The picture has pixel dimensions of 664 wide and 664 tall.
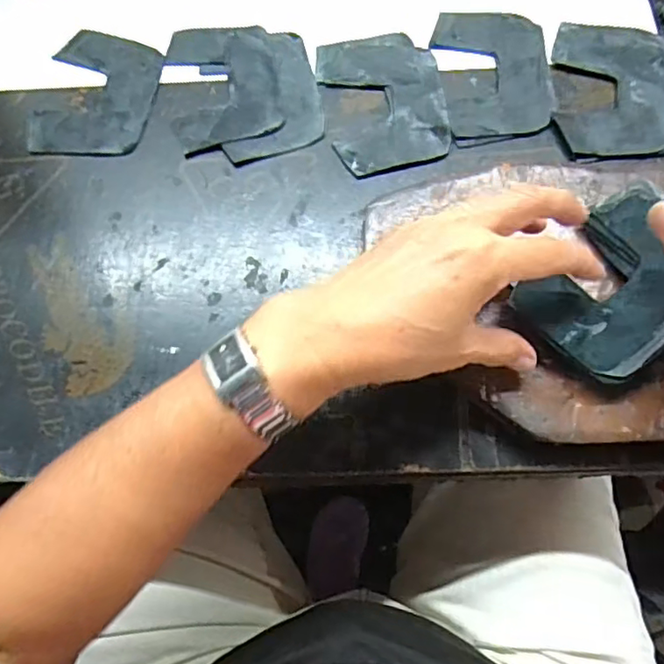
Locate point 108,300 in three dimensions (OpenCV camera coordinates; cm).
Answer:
(-13.7, -2.0, 35.7)

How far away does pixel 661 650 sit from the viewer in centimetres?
92.0

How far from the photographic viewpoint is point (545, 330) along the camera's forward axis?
315 mm

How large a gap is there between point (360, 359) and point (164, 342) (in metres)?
0.149

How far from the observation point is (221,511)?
18.19 inches

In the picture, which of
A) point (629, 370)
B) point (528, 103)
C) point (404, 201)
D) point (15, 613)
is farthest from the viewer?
point (528, 103)

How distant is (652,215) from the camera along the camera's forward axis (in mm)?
296

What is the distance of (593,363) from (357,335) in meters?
0.144

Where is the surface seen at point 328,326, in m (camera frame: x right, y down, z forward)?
(-0.001, -0.002, 0.252)

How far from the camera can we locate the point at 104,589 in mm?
257

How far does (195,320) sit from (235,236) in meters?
0.061

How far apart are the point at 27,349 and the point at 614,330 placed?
338mm

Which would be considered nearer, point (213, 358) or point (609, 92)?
point (213, 358)

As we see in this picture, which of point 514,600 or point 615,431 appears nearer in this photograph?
point 615,431

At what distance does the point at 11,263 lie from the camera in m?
0.364

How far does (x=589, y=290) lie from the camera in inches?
13.55

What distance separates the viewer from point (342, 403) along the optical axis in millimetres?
343

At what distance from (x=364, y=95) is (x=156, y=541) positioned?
0.312 m

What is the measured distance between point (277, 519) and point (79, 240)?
769mm

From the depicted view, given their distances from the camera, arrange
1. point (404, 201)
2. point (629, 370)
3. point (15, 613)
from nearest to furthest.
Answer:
point (15, 613)
point (629, 370)
point (404, 201)

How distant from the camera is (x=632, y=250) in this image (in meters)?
0.333

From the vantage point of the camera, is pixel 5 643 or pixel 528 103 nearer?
pixel 5 643

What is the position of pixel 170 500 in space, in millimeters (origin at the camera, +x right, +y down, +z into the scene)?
(-69, 72, 250)
